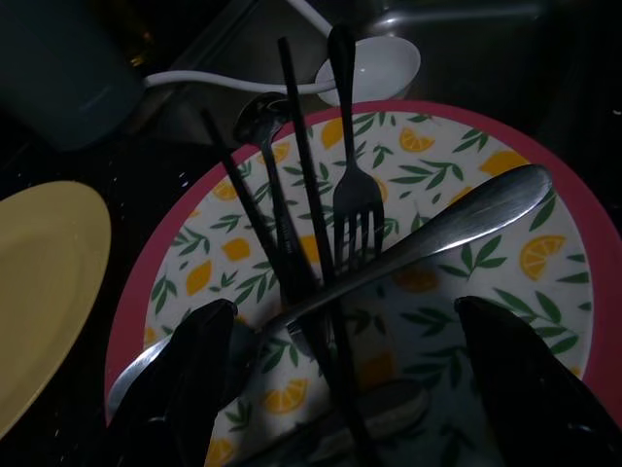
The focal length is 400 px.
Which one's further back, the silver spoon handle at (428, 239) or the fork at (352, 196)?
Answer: fork
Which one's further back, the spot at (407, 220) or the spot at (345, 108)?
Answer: spot at (345, 108)
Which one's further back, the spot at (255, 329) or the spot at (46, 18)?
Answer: spot at (46, 18)
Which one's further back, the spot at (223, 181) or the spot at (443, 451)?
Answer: spot at (223, 181)
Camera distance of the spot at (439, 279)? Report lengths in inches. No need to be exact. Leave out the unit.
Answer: 6
